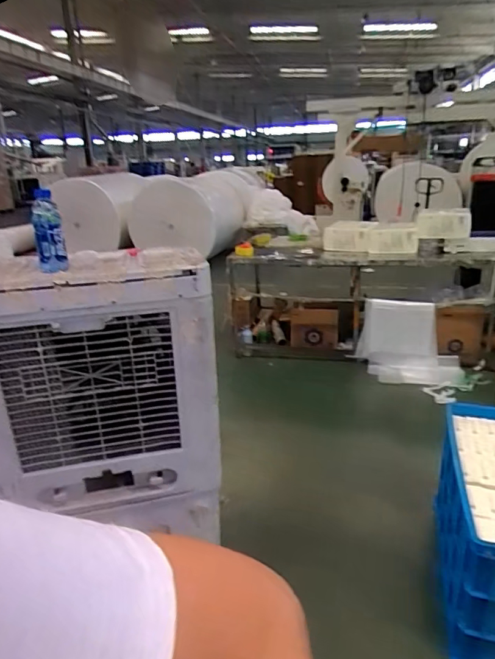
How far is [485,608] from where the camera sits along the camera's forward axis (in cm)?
134.5

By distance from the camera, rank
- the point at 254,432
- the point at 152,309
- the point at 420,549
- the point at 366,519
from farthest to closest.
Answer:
the point at 254,432, the point at 366,519, the point at 420,549, the point at 152,309

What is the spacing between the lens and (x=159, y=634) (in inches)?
8.60

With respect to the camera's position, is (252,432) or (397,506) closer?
(397,506)

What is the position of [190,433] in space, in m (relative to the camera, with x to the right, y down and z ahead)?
(-0.176, 0.323, 1.388)

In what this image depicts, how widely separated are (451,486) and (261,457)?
1133 millimetres

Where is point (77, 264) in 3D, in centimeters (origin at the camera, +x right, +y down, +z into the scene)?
(-46.9, -18.1, 124.4)

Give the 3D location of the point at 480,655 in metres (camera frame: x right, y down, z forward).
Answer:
(0.730, 1.020, 1.409)

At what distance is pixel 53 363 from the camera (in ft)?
3.928

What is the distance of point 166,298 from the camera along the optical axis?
1180 mm

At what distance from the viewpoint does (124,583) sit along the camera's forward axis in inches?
8.48

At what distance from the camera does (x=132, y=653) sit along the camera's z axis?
207 mm

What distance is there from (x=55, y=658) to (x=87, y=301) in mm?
1029

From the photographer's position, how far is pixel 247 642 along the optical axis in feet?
0.910

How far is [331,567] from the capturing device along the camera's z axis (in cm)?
209.8

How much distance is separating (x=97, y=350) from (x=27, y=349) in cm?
17.1

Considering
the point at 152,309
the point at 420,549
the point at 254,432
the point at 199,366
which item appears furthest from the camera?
the point at 254,432

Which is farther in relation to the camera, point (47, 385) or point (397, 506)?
point (397, 506)

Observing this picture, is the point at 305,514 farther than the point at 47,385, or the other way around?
the point at 305,514

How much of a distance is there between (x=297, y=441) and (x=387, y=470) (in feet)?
1.770

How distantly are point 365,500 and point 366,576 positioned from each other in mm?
365

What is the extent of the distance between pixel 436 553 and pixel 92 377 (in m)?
1.646

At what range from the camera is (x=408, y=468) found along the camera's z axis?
7.699ft
